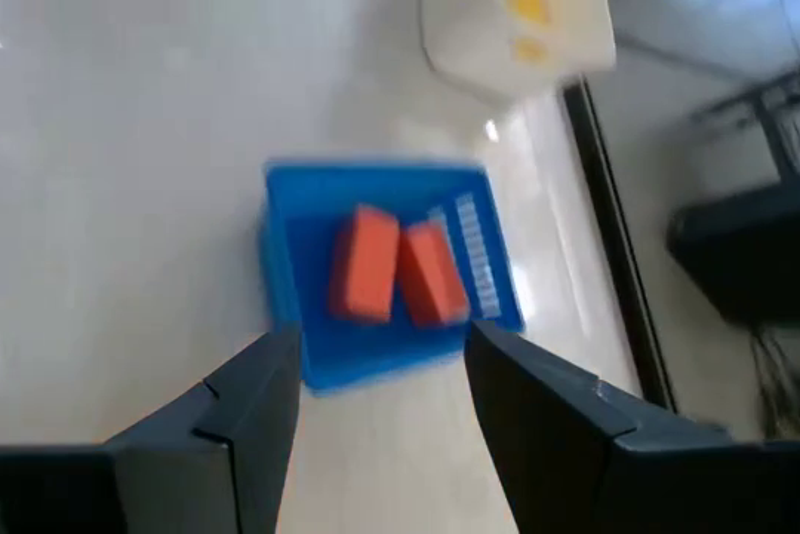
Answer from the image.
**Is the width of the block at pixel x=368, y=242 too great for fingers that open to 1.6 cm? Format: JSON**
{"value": true}

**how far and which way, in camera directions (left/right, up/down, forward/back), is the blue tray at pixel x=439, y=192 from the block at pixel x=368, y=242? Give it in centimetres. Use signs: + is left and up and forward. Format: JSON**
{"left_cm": -4.8, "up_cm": 3.4, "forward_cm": 3.0}

